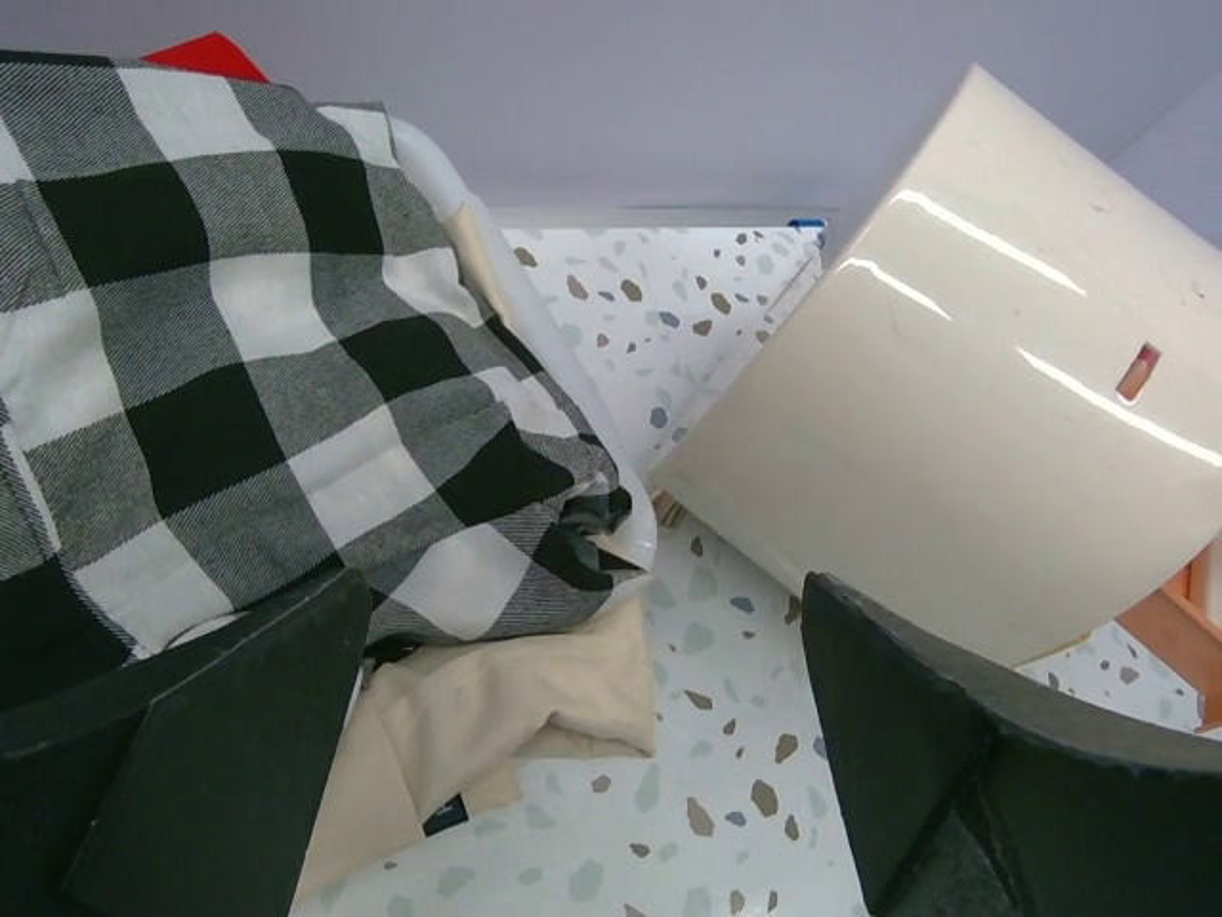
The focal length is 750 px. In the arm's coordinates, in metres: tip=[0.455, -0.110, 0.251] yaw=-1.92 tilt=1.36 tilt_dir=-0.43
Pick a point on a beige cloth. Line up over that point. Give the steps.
Beige cloth: at (440, 725)
Spot straight below the gripper: (482, 689)
Gap right in the image ≈ -0.011 m
Gap up in the image ≈ -0.009 m
Image right, in the arm's axes = (cos(yaw), sin(yaw)) = (cos(-1.92), sin(-1.92)) = (-0.342, -0.940)
Image up, in the arm's axes = (-sin(yaw), cos(yaw)) = (0.940, -0.342)
Move = gap right × image right + gap up × image up = -0.011 × (-0.342, -0.940) + (-0.009) × (0.940, -0.342) = (-0.005, 0.013) m
Goal = tip + move = (0.455, -0.110) + (-0.005, 0.013) = (0.450, -0.097) m
Distance to move = √((-0.005)² + 0.013²) = 0.014 m
Lined up to begin with (within 0.02 m)? 0.014 < 0.02, so yes
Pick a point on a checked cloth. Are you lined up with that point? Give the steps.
Checked cloth: at (260, 390)
Spot straight below the gripper: (482, 689)
Gap right in the image ≈ -0.085 m
Gap up in the image ≈ 0.096 m
Image right, in the arm's axes = (cos(yaw), sin(yaw)) = (cos(-1.92), sin(-1.92)) = (-0.342, -0.940)
Image up, in the arm's axes = (-sin(yaw), cos(yaw)) = (0.940, -0.342)
Move = gap right × image right + gap up × image up = -0.085 × (-0.342, -0.940) + 0.096 × (0.940, -0.342) = (0.119, 0.047) m
Goal = tip + move = (0.455, -0.110) + (0.119, 0.047) = (0.574, -0.063) m
Distance to move = √(0.119² + 0.047²) = 0.128 m
Lined up (within 0.02 m)? 0.128 ≥ 0.02, so no
